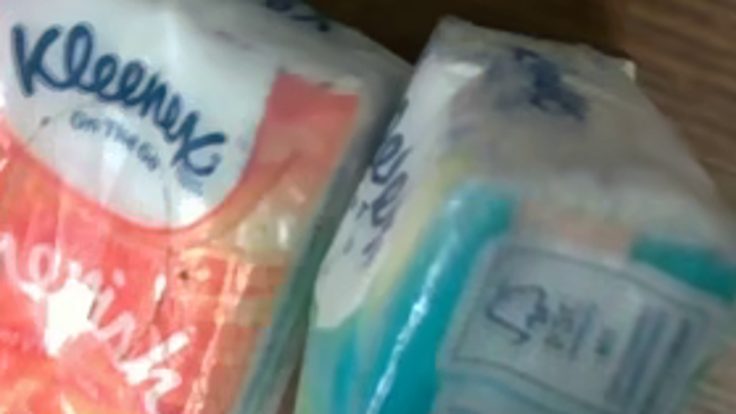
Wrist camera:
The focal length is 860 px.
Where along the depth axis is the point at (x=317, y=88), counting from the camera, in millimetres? 90
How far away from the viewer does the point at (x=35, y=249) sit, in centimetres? 10.6
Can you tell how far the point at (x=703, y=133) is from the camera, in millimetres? 103
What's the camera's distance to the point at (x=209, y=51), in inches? 3.6
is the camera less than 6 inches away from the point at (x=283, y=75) yes
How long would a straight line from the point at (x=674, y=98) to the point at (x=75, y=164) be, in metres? 0.071
